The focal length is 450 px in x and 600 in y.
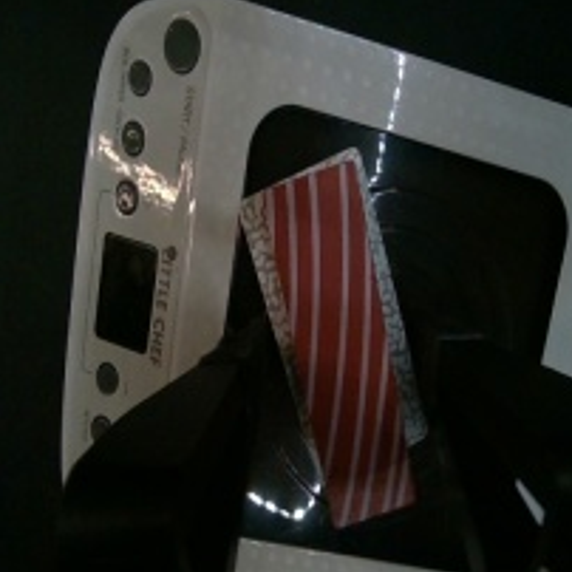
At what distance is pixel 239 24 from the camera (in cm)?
14.3

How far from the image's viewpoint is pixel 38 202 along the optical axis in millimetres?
153

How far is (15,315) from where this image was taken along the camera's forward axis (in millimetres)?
157

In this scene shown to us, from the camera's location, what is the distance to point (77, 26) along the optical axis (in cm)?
14.8

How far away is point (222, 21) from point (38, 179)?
0.239 ft

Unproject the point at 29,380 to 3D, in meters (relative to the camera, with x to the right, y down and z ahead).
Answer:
(-0.089, 0.025, 0.160)

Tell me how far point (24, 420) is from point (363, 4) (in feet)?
0.523

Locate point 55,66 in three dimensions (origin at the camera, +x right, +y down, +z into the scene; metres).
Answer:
(-0.075, -0.054, 0.149)

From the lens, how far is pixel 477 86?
0.471 ft

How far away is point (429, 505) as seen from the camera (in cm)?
15.9

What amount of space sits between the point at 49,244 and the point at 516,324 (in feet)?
0.535

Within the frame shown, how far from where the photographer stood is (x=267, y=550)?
0.157 metres

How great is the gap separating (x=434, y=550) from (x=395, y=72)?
0.422ft

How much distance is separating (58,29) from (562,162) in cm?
17.1

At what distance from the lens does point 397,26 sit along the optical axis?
14.7 centimetres

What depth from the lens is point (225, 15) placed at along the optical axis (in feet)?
0.467

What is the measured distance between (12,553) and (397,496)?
14.0 centimetres

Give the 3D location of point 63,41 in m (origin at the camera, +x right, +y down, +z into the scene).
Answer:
(-0.072, -0.060, 0.148)
